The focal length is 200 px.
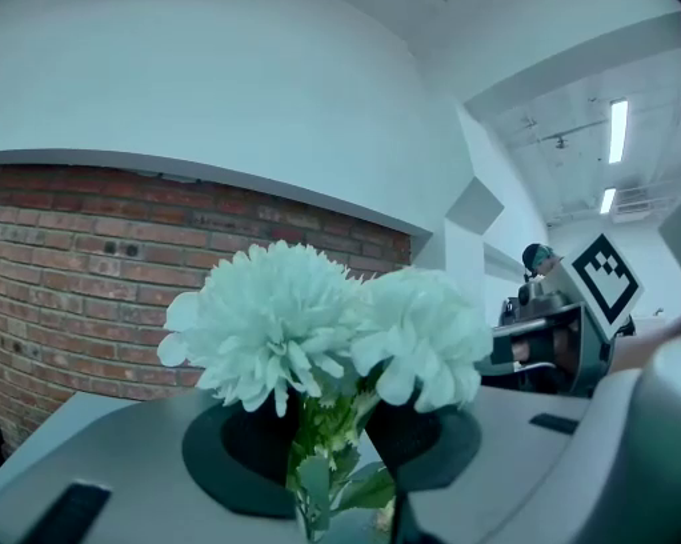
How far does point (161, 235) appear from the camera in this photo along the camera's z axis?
1.448 feet

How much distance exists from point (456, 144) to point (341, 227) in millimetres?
646

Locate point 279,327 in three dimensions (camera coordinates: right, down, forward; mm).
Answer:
(-23, 21, 72)

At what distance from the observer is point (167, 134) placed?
0.34 m

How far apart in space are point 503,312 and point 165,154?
2.54 metres

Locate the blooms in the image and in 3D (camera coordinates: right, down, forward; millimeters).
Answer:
(297, 330), at (-16, 22, 74)

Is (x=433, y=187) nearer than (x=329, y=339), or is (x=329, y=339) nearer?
(x=329, y=339)

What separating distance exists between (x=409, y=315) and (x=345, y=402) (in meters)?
0.05

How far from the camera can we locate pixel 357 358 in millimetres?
71

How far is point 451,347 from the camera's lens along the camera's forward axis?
0.07m

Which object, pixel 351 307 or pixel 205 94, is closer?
pixel 351 307

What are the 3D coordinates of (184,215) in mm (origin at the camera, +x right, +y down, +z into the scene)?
(-451, -164, 476)

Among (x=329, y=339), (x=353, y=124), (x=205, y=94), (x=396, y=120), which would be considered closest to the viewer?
(x=329, y=339)

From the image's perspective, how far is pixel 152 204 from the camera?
0.42m

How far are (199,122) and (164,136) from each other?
0.325 ft

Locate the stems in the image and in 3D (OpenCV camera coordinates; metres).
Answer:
(325,442), at (-0.006, 0.082, 0.080)

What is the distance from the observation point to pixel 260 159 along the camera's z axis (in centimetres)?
47.0

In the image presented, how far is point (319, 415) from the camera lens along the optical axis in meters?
0.08

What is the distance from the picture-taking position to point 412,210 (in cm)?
77.6
